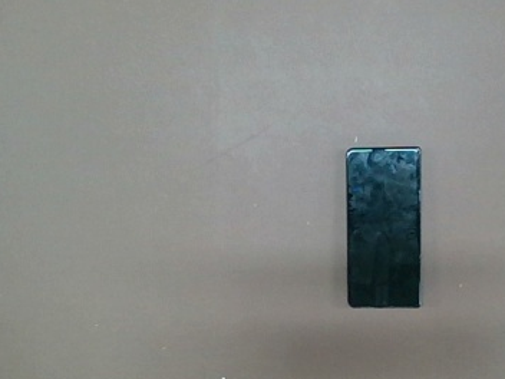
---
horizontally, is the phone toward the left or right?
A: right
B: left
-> A: right
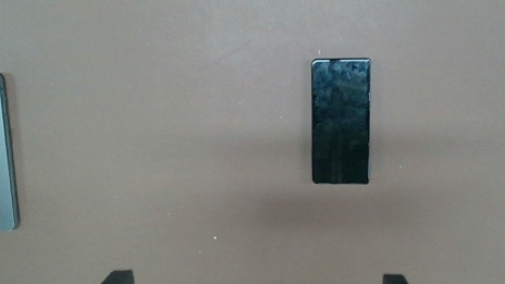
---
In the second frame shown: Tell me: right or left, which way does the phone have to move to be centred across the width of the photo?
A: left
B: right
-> A: left
